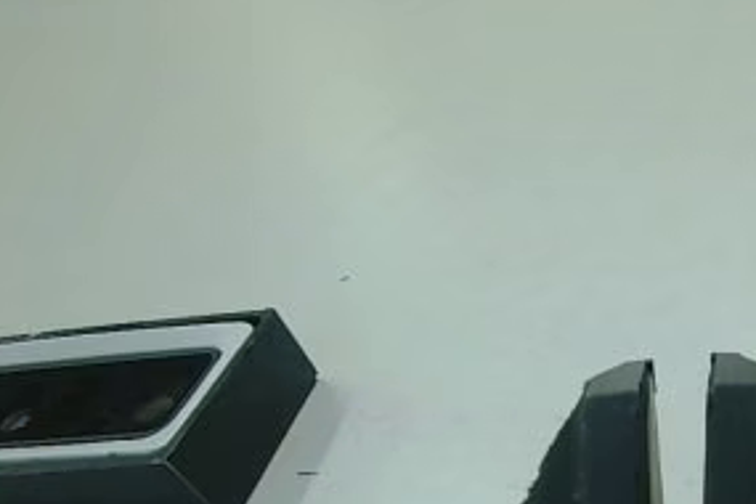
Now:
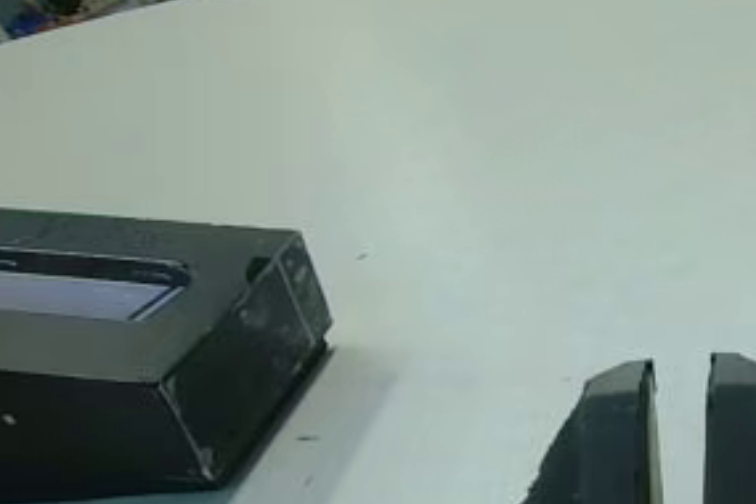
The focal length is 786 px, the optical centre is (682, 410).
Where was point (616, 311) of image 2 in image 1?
[603, 346]
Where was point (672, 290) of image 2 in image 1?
[656, 326]
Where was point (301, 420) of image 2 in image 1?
[297, 452]
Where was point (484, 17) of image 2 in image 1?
[448, 9]
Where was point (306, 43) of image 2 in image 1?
[262, 28]
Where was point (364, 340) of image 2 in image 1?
[353, 368]
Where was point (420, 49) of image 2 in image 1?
[384, 41]
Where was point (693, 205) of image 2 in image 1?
[672, 235]
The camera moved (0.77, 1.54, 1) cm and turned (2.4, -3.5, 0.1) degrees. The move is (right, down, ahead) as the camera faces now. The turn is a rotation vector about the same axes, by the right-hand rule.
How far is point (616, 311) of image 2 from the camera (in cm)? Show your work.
Match in image 1: (603, 346)
Lens distortion: small
Without the rotation = (603, 346) rotated by (-2.4, 3.5, -0.1) degrees = (651, 379)
Parallax in y = 379 - 311 = 68 px
Pixels from centre = 379 - 410 = -31 px
Depth = (focal length * move down - pixels from centre * move ahead) / parallax = (786 * 1.54 - (-31) * 1) / 68 = (1210.44 - (-31)) / 68 = 1241.44 / 68 = 18.3 cm
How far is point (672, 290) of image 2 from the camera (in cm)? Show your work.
Match in image 1: (656, 326)
Lens distortion: small
Without the rotation = (656, 326) rotated by (-2.4, 3.5, -0.1) degrees = (704, 359)
Parallax in y = 359 - 290 = 69 px
Pixels from centre = 359 - 410 = -51 px
Depth = (focal length * move down - pixels from centre * move ahead) / parallax = (786 * 1.54 - (-51) * 1) / 69 = (1210.44 - (-51)) / 69 = 1261.44 / 69 = 18.3 cm
